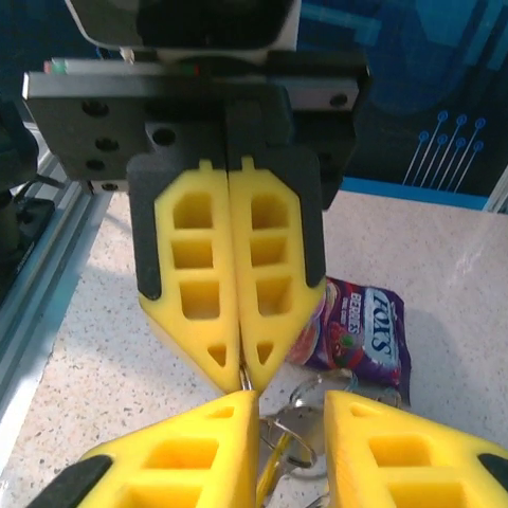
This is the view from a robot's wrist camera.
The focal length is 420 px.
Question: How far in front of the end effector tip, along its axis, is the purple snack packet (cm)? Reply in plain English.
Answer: 24.8 centimeters in the pointing direction.

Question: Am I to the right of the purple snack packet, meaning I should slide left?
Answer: No

